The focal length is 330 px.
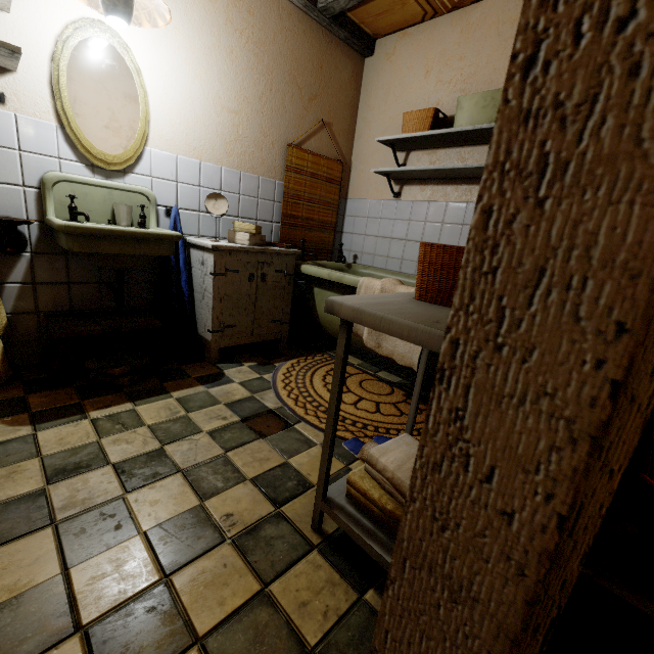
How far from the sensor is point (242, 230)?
2.47 meters

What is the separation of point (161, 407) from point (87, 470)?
0.53 metres

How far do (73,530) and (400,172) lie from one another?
10.1ft

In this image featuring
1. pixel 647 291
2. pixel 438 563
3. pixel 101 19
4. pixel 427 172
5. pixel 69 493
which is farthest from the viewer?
pixel 427 172

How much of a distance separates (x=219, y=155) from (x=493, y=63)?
7.33 ft

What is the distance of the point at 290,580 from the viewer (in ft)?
3.38

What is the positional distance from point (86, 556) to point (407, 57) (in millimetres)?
4029

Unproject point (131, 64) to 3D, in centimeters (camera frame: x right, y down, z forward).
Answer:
(-120, -161, 201)

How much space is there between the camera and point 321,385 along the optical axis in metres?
2.38

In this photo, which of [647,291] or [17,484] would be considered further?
[17,484]

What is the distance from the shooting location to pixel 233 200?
276 centimetres

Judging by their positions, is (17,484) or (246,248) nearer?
(17,484)

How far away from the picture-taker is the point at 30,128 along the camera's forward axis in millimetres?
1819

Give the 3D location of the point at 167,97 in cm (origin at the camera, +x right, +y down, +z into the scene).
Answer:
(-109, -156, 222)

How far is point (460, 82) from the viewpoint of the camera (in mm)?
2697

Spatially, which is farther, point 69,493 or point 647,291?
point 69,493

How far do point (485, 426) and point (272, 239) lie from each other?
292 centimetres

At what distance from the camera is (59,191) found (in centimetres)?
196

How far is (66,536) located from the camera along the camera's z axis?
107 cm

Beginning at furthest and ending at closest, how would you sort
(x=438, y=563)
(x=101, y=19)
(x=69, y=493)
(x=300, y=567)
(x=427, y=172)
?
(x=427, y=172)
(x=101, y=19)
(x=69, y=493)
(x=300, y=567)
(x=438, y=563)

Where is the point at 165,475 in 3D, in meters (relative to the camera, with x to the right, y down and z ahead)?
(-0.68, 0.63, 1.38)

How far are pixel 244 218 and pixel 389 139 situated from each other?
143cm

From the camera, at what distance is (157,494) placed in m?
1.28
